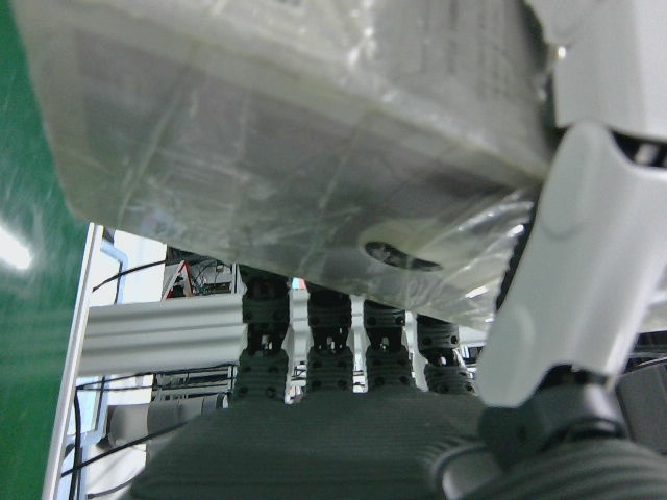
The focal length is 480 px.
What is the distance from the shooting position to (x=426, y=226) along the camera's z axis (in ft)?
0.324

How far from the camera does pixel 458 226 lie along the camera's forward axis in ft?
0.316

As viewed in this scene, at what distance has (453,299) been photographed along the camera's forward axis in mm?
138

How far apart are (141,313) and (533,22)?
0.445m

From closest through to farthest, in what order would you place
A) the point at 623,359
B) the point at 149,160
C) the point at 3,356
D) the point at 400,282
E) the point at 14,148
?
1. the point at 623,359
2. the point at 149,160
3. the point at 400,282
4. the point at 3,356
5. the point at 14,148

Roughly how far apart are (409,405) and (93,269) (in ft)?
1.007

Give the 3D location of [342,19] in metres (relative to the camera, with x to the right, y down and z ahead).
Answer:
(0.001, -0.034, 0.070)

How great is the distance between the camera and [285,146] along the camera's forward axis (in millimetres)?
82

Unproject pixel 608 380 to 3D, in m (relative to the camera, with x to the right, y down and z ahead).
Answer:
(0.037, 0.017, 0.066)

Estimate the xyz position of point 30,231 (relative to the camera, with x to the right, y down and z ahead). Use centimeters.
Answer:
(-16.9, -1.2, 26.7)

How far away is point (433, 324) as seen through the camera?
17.5cm

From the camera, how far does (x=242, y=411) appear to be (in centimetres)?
8.7

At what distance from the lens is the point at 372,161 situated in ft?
0.271

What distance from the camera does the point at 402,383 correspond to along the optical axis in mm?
165

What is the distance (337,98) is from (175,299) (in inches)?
16.74

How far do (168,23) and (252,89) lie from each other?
0.046ft

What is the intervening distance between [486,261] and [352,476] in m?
0.060

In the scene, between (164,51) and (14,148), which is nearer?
(164,51)

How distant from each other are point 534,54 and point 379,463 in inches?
2.71

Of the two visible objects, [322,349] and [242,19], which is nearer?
[242,19]

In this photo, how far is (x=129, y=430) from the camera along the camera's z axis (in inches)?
33.92

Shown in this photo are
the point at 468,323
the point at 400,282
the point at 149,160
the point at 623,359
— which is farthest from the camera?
the point at 468,323

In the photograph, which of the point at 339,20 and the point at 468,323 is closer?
the point at 339,20
